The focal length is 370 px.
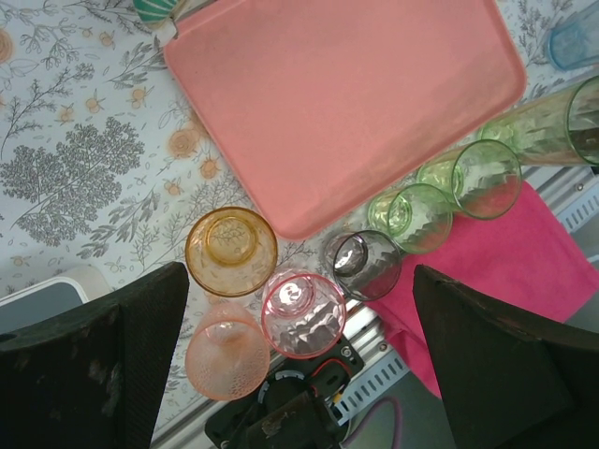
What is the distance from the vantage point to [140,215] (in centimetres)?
39.9

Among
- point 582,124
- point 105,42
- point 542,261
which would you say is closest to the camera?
point 582,124

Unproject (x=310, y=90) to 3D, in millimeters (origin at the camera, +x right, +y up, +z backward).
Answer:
(17, 155, -420)

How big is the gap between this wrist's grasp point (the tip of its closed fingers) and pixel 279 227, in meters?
0.278

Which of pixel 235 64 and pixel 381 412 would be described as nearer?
pixel 235 64

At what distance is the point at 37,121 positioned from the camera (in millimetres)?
372

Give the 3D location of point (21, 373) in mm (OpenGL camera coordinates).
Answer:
(-46, -25, -61)

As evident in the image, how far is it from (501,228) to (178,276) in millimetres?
424

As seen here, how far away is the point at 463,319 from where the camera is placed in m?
0.102

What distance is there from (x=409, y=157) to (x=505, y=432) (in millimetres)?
401

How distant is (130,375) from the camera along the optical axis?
0.100 m

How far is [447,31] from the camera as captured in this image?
44.5cm

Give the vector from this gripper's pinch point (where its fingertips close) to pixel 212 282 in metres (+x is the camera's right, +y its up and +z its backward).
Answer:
(-0.081, -0.037, -0.202)

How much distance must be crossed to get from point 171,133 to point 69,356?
36.0 cm

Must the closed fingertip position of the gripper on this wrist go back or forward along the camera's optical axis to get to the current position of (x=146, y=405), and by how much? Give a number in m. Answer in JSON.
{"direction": "back", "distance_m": 0.039}

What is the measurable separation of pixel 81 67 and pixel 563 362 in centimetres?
45.3

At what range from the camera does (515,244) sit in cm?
44.6

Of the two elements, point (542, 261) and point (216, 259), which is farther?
point (542, 261)

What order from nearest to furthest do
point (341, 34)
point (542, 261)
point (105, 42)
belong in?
point (105, 42) → point (341, 34) → point (542, 261)

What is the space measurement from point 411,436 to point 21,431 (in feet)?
1.724

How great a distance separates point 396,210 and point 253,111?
0.635ft

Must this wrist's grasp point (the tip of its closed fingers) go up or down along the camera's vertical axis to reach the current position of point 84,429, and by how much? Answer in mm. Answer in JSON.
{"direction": "down", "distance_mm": 26}

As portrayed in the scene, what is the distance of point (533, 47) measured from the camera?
1.553ft

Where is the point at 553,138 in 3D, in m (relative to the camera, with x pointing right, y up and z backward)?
(0.250, 0.084, -0.351)

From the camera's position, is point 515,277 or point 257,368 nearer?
point 257,368

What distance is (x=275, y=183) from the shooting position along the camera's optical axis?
421mm

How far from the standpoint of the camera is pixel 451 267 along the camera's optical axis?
432 millimetres
